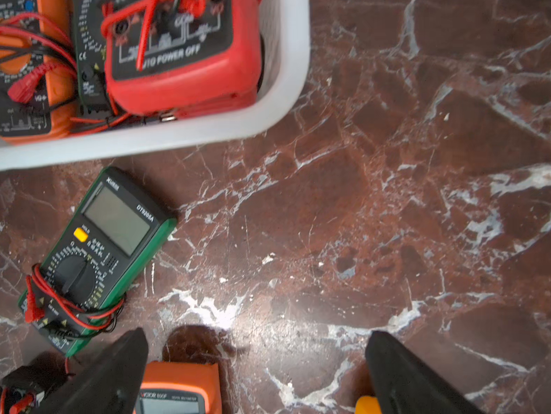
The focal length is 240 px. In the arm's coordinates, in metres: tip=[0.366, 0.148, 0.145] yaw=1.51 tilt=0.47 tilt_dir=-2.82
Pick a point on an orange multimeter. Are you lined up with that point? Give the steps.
Orange multimeter: at (180, 389)
Spot straight below the gripper: (281, 256)
Offset right in the picture ≈ -0.085 m
Offset up in the picture ≈ -0.104 m
Picture right, in the arm's axes = (cos(yaw), sin(yaw)) = (cos(1.51), sin(1.51)) = (0.061, 0.998)
Picture up, in the arm's axes = (-sin(yaw), cos(yaw)) = (-0.998, 0.061)
Move = offset right × picture right + offset up × picture up = -0.085 × (0.061, 0.998) + (-0.104) × (-0.998, 0.061) = (0.099, -0.091) m
New position = tip + move = (0.366, 0.148) + (0.099, -0.091) = (0.465, 0.057) m
Length of the move = √(0.099² + (-0.091)²) = 0.134 m
Lined up (within 0.02 m)? 0.134 ≥ 0.02, so no
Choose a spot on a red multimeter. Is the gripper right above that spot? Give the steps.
Red multimeter: at (194, 75)
Spot straight below the gripper: (281, 256)
Offset right in the picture ≈ -0.036 m
Offset up in the picture ≈ 0.111 m
Picture right, in the arm's axes = (cos(yaw), sin(yaw)) = (cos(1.51), sin(1.51)) = (0.061, 0.998)
Picture up, in the arm's axes = (-sin(yaw), cos(yaw)) = (-0.998, 0.061)
Move = offset right × picture right + offset up × picture up = -0.036 × (0.061, 0.998) + 0.111 × (-0.998, 0.061) = (-0.113, -0.029) m
New position = tip + move = (0.366, 0.148) + (-0.113, -0.029) = (0.253, 0.119) m
Length of the move = √((-0.113)² + (-0.029)²) = 0.117 m
Lined up (within 0.02 m)? 0.117 ≥ 0.02, so no
